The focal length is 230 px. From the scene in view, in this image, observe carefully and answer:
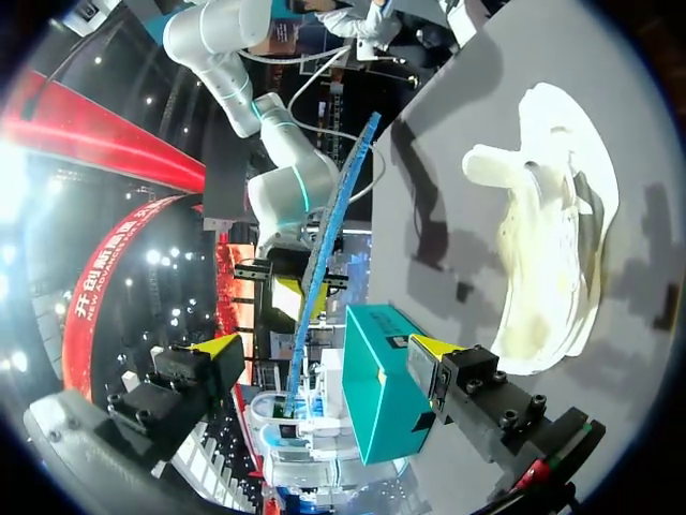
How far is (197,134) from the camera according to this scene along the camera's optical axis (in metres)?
4.057

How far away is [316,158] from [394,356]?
15.95 inches

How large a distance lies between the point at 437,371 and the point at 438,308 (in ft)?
1.316

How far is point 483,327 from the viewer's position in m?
0.287

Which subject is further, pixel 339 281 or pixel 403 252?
pixel 403 252

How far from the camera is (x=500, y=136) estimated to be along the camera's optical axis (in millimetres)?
237

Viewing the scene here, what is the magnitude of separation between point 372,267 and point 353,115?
2121 millimetres

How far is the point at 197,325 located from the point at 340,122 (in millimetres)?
5809

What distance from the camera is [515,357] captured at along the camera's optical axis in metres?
0.125

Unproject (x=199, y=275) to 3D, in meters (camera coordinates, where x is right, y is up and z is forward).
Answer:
(-3.572, -0.481, 5.206)

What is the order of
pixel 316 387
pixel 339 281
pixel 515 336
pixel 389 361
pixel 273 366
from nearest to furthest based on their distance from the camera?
pixel 515 336
pixel 339 281
pixel 389 361
pixel 316 387
pixel 273 366

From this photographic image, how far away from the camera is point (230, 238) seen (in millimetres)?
5496

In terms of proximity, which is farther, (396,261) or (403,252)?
(396,261)

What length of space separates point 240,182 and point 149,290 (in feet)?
12.004

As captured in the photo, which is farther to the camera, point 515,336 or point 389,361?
point 389,361

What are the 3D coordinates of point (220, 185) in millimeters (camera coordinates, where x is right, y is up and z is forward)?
(-1242, 772, 2136)

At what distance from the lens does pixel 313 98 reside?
2224 mm

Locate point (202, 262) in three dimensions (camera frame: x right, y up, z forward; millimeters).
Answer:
(-3535, -144, 5274)

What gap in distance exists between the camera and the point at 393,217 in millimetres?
690

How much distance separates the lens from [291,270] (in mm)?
262

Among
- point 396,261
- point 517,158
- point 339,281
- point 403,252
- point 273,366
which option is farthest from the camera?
point 273,366

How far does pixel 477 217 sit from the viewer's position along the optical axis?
0.317 m

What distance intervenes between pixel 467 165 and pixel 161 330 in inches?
229.97
